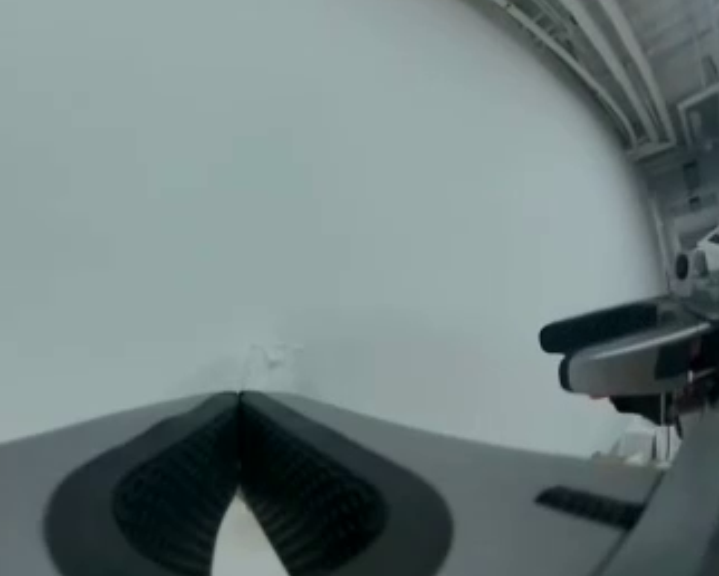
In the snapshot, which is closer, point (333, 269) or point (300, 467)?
point (300, 467)

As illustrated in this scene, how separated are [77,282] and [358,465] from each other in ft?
1.228

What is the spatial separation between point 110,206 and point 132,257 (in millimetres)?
71

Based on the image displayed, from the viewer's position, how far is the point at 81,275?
28.9 cm

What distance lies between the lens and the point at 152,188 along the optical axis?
349 millimetres

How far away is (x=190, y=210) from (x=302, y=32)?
0.454 metres

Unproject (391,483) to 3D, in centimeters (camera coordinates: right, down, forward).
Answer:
(0.9, 4.2, 7.2)

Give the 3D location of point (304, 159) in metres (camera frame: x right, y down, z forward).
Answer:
(-0.078, -0.202, 0.504)

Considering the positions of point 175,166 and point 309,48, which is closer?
point 175,166

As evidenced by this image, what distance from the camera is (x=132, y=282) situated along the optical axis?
0.328 metres

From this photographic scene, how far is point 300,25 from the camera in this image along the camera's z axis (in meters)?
0.545

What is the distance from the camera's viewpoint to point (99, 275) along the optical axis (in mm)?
303

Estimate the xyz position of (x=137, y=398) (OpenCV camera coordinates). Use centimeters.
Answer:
(-24.0, 13.8, 32.4)

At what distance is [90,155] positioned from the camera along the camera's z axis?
0.298 meters

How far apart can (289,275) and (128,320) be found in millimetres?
223

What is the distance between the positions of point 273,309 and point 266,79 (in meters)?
0.378

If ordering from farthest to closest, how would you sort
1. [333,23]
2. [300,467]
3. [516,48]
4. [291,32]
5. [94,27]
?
[516,48]
[333,23]
[291,32]
[94,27]
[300,467]

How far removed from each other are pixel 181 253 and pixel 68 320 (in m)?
0.159

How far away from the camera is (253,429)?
0.100 meters

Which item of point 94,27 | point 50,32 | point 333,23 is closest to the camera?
point 50,32

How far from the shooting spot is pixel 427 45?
0.826m

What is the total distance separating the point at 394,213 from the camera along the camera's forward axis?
24.12 inches

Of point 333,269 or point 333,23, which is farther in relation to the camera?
point 333,23
